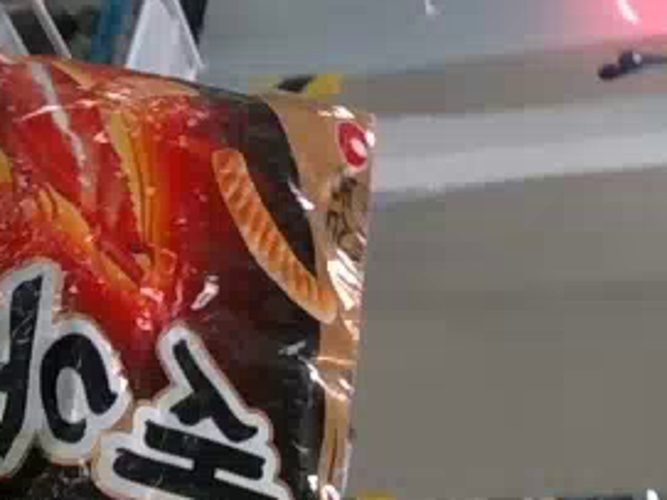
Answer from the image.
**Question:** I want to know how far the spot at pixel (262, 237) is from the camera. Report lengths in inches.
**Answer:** I'd estimate 9.2 in.

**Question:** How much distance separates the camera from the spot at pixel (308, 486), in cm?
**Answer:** It's 21.5 cm away.

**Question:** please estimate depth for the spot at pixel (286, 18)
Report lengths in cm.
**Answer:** 234.1 cm, roughly.

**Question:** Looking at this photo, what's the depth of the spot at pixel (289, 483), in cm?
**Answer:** About 21.3 cm from the camera.

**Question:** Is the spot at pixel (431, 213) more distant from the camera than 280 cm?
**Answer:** no

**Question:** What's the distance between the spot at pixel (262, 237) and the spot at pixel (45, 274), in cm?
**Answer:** The distance is about 5.4 cm.

